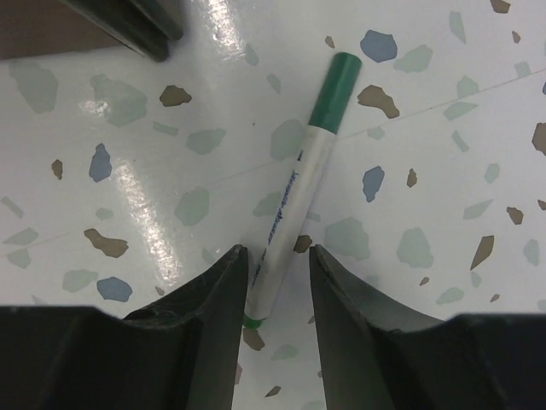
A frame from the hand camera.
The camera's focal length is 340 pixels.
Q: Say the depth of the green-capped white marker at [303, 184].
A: 14.0 cm
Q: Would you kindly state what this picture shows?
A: The picture shows a white marker with a green cap lying on a speckled pale surface between two dark gripper fingers, with part of a dark object in the upper left corner.
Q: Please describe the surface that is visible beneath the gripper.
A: It is a glossy, pale, flat surface that reflects bright patches of light.
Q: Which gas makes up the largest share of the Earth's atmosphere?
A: Nitrogen
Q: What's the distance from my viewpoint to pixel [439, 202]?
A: 15.3 cm
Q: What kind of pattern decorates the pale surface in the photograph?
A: It has a terrazzo-style pattern of irregular chips in muted green, blue-grey and brown.
